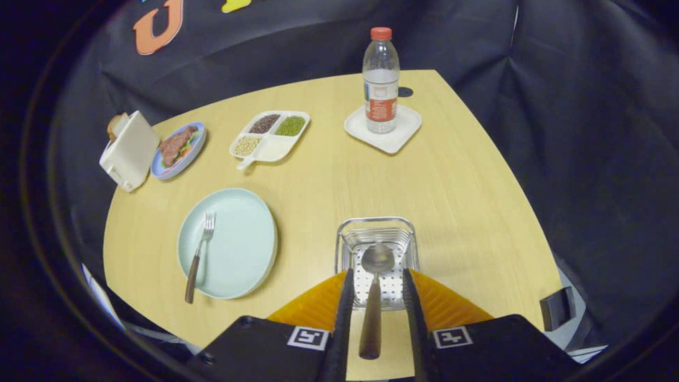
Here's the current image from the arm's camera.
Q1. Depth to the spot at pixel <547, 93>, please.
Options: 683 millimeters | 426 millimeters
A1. 426 millimeters

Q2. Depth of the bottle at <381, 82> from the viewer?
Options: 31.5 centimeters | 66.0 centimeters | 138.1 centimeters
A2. 31.5 centimeters

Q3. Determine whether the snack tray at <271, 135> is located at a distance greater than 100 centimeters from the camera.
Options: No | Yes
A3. No

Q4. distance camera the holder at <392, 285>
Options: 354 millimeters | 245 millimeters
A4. 245 millimeters

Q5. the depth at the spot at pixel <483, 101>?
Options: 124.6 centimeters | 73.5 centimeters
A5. 73.5 centimeters

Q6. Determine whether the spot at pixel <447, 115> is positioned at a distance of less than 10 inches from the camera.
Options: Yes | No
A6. No

